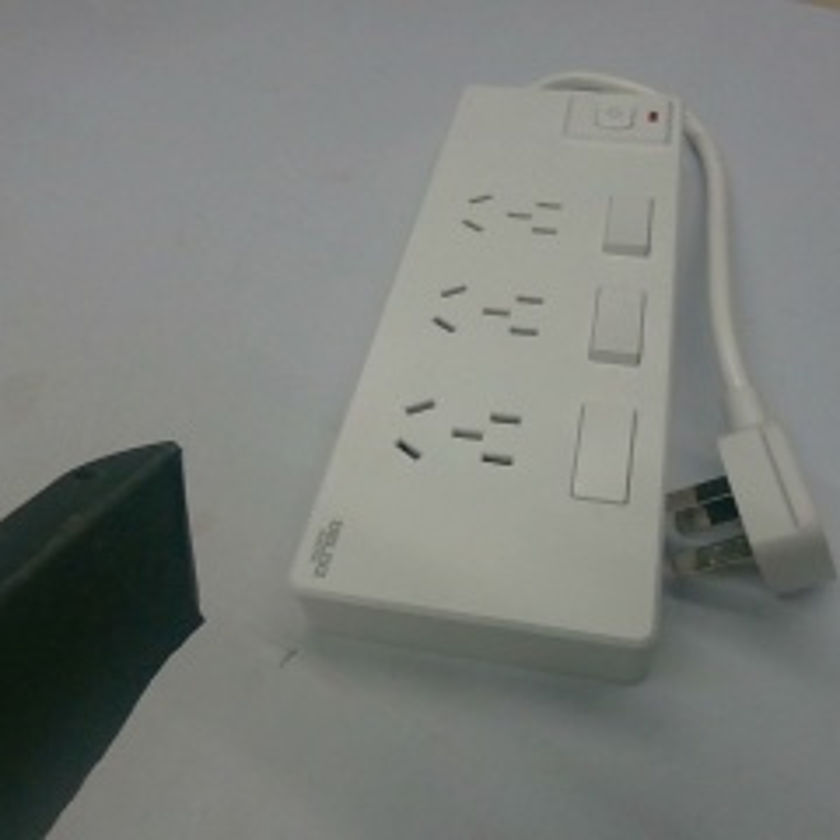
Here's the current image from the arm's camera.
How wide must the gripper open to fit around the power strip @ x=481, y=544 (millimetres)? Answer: 84 millimetres
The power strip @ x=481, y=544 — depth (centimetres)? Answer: 18.0 centimetres
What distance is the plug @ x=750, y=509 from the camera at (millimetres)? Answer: 174 millimetres
